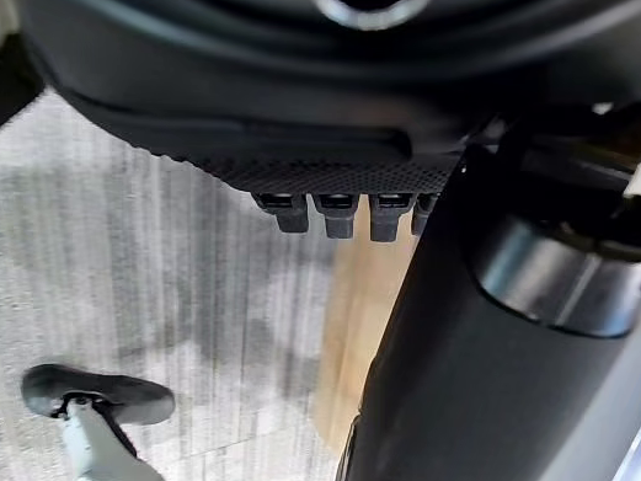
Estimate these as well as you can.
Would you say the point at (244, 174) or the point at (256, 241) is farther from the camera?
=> Between the point at (244, 174) and the point at (256, 241), the more distant from the lens is the point at (256, 241).
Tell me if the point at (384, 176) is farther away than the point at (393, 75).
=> yes
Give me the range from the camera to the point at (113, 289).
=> The point at (113, 289) sits 50.5 centimetres from the camera.
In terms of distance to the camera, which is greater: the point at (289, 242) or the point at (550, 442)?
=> Between the point at (550, 442) and the point at (289, 242), the one that lies farther from the camera is the point at (289, 242).
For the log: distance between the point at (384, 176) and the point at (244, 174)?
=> The Euclidean distance from the point at (384, 176) to the point at (244, 174) measures 3.5 centimetres.
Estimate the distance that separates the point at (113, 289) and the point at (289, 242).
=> In the real scene, the point at (113, 289) and the point at (289, 242) are separated by 23.1 centimetres, point to point.
